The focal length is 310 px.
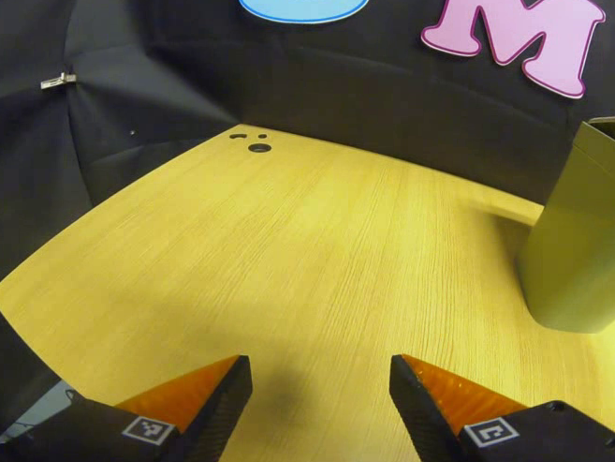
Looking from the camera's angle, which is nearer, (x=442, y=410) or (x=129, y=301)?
(x=442, y=410)

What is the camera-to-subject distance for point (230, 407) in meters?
0.11

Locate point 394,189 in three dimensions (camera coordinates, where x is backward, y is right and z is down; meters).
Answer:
(-0.584, 0.176, -0.095)

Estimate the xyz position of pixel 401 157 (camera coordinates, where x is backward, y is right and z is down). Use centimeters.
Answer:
(-65.9, 21.8, -19.5)

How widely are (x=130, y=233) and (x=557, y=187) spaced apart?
2.153 ft

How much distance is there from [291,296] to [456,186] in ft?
1.68

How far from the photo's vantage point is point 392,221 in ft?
1.62

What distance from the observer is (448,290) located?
376 mm

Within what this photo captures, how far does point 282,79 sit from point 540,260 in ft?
2.12

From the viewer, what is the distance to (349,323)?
322 millimetres

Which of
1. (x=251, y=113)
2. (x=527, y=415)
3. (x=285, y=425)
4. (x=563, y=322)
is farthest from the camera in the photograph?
(x=251, y=113)

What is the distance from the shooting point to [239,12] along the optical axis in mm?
472

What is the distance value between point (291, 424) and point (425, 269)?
0.982ft

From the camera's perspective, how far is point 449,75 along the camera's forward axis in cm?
46.8

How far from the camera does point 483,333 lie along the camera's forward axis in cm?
31.6

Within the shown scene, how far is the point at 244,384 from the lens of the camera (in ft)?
0.45

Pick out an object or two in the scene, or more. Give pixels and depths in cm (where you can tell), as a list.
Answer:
- wooden table (300, 260): 40.1 cm
- green garbage bin (600, 250)

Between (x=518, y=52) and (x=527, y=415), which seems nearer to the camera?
(x=527, y=415)
